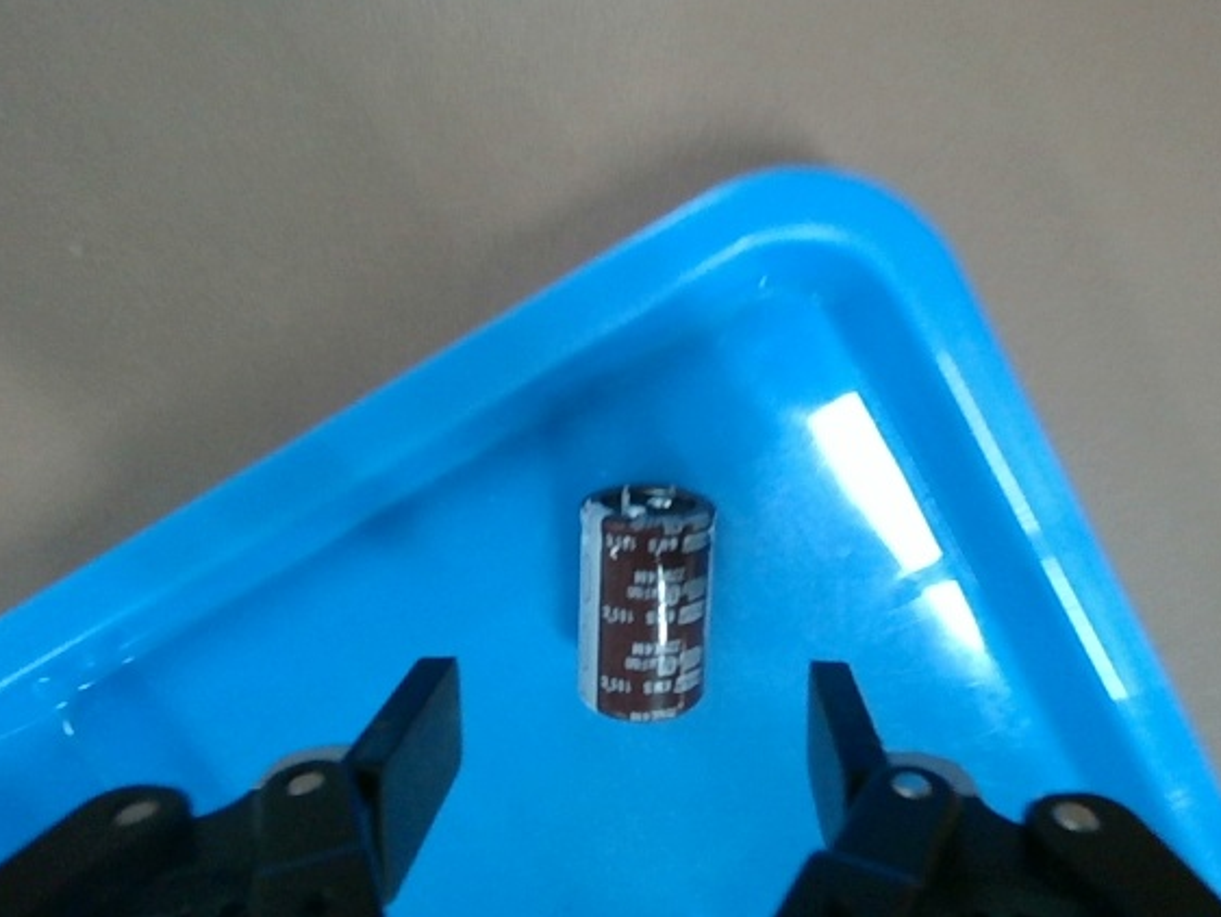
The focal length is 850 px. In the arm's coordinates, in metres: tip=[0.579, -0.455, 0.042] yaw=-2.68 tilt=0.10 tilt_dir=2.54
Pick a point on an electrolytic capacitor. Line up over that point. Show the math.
Electrolytic capacitor: pixel (650, 598)
Going straight down, the gripper lands at: (633, 676)
Error right in the picture ≈ 0.004 m
Error up in the picture ≈ 0.018 m
Picture right, in the arm's axes = (cos(yaw), sin(yaw)) = (cos(-2.68), sin(-2.68)) = (-0.895, -0.445)
Picture up, in the arm's axes = (-sin(yaw), cos(yaw)) = (0.445, -0.895)
Move = error right · picture right + error up · picture up = 0.004 · (-0.895, -0.445) + 0.018 · (0.445, -0.895) = (0.004, -0.018) m
Goal = tip + move = (0.579, -0.455) + (0.004, -0.018) = (0.583, -0.473) m
Distance to move = √(0.004² + (-0.018)²) = 0.018 m
Already lined up (within 0.02 m)? 0.018 < 0.02, so yes
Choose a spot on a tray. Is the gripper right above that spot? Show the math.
Tray: pixel (1026, 526)
Going straight down, the gripper lands at: (633, 676)
Error right in the picture ≈ 0.084 m
Error up in the picture ≈ 0.033 m
Picture right, in the arm's axes = (cos(yaw), sin(yaw)) = (cos(-2.68), sin(-2.68)) = (-0.895, -0.445)
Picture up, in the arm's axes = (-sin(yaw), cos(yaw)) = (0.445, -0.895)
Move = error right · picture right + error up · picture up = 0.084 · (-0.895, -0.445) + 0.033 · (0.445, -0.895) = (-0.060, -0.067) m
Goal = tip + move = (0.579, -0.455) + (-0.060, -0.067) = (0.519, -0.522) m
Distance to move = √((-0.060)² + (-0.067)²) = 0.090 m
Lined up (within 0.02 m)? 0.090 ≥ 0.02, so no
